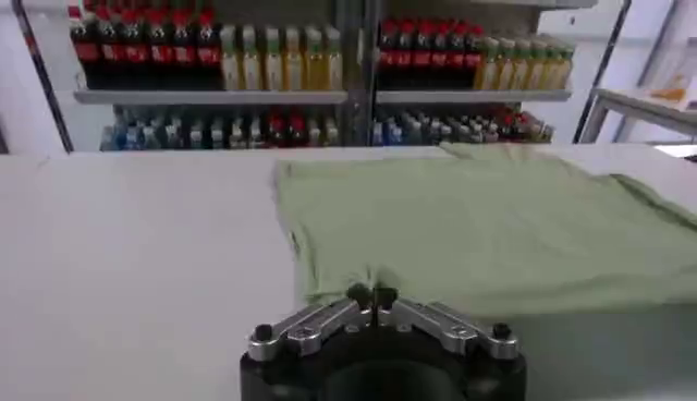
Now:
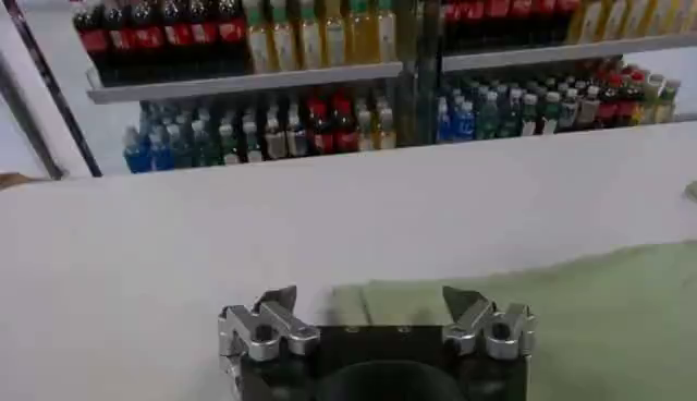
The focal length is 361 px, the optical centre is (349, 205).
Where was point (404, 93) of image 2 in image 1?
[348, 118]
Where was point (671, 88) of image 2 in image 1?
[549, 131]
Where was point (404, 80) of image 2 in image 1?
[348, 107]
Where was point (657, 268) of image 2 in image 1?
[447, 206]
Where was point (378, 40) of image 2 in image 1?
[328, 74]
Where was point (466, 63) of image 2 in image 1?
[396, 98]
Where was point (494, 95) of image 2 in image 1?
[419, 124]
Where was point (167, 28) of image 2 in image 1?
[153, 47]
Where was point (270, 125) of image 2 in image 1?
[235, 134]
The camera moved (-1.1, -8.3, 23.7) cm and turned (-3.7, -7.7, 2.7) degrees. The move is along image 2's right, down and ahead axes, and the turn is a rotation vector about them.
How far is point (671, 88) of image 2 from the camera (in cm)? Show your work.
In image 1: (549, 131)
Lens distortion: small
Corrected for the turn = (549, 131) rotated by (3.7, 7.7, -2.7) degrees = (617, 87)
Shift in x = 617 - 671 = -54 px
Pixels from centre = 617 - 349 = 268 px
Depth = (focal length · move right - pixels from centre · move ahead) / shift = (361 · (-1.1) - 268 · 23.7) / (-54) = (-397.1 - 6351.6) / (-54) = -6748.7 / (-54) = 125.0 cm
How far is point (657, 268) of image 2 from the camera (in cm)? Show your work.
In image 1: (447, 206)
Lens distortion: small
Corrected for the turn = (447, 206) rotated by (3.7, 7.7, -2.7) degrees = (501, 176)
Shift in x = 501 - 657 = -156 px
Pixels from centre = 501 - 349 = 152 px
Depth = (focal length · move right - pixels from centre · move ahead) / shift = (361 · (-1.1) - 152 · 23.7) / (-156) = (-397.1 - 3602.4) / (-156) = -3999.5 / (-156) = 25.6 cm
